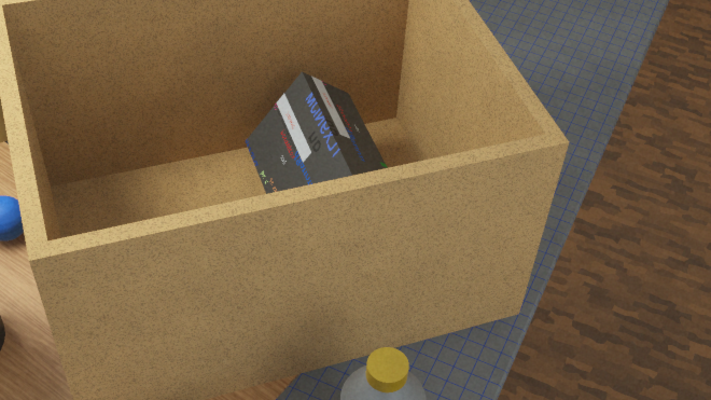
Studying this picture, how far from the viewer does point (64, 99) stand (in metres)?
0.906

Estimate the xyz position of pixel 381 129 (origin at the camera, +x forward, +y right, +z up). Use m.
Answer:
(1.058, 0.029, 0.077)

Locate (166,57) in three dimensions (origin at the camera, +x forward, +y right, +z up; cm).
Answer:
(91.1, -17.7, 13.3)

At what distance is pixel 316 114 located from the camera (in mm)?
905

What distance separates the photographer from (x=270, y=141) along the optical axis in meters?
0.946

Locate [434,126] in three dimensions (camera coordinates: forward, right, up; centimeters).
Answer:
(96.6, 7.9, 7.3)

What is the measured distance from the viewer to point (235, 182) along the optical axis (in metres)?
0.991

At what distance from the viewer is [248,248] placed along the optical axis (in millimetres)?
697

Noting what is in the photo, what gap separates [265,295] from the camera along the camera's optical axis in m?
0.744

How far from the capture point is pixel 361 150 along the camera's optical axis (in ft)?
2.942

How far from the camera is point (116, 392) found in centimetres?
76.7

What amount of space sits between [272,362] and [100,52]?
322mm

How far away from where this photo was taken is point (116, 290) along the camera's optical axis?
681mm
